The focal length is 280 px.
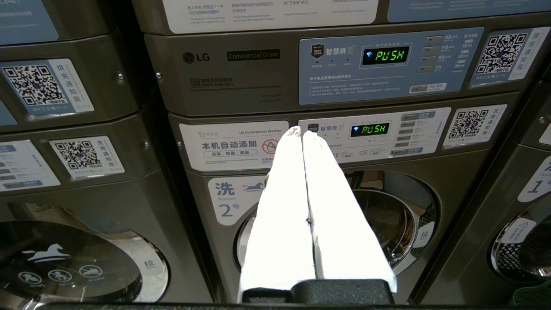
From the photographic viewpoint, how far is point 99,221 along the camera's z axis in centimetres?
60.8

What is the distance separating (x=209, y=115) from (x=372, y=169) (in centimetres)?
33.0

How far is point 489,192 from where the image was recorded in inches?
26.74

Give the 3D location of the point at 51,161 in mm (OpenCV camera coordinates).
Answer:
(-395, 7, 494)

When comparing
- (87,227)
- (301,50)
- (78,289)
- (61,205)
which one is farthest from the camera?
(78,289)

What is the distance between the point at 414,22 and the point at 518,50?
0.197 m

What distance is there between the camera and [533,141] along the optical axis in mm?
572

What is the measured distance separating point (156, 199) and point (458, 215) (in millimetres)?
777

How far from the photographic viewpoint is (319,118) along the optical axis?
1.574 feet

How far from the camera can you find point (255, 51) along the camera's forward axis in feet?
1.314

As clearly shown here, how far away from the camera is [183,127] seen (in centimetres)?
48.3

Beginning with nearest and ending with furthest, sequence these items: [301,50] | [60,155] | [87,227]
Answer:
1. [301,50]
2. [60,155]
3. [87,227]

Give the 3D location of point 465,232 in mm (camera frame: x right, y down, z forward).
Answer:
(528, 208, 778)

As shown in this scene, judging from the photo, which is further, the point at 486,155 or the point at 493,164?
the point at 493,164

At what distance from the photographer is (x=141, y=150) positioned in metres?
0.523

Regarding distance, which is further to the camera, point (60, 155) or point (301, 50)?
point (60, 155)

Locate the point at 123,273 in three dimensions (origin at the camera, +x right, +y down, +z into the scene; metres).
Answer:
(-0.402, 0.305, 0.740)

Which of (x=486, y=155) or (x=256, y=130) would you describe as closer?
(x=256, y=130)

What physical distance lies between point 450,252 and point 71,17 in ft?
3.413

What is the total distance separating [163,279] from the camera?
0.765 meters

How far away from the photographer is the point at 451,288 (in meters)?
0.945

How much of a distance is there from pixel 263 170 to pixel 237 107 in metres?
0.142

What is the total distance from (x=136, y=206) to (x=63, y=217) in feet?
0.507
